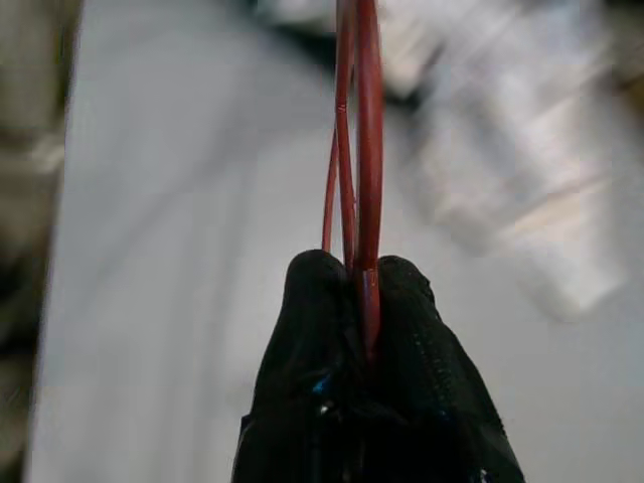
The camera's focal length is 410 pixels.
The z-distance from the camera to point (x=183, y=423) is 191 mm.
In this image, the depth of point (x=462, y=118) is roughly 320 mm.
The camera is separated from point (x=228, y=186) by 267 mm.
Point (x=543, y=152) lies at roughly 318 mm from the camera.
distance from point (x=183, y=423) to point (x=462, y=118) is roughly 284 mm
